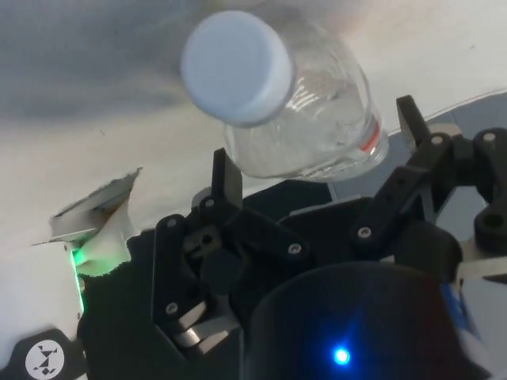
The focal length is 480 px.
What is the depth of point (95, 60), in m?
0.179
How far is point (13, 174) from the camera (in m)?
0.287
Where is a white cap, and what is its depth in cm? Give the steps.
Location: (236, 62)
Opposite edges: (186, 42), (289, 94)
Span in the image = sqrt((289 - 186)^2 + (94 - 42)^2) = 115 px
Actual span ≈ 3.4 cm
Depth = focal length * actual span / span in the image = 480 * 3.4 / 115 = 14.2 cm
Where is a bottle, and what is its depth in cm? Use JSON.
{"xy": [287, 90], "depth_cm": 14.6}
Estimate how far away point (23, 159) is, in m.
0.265
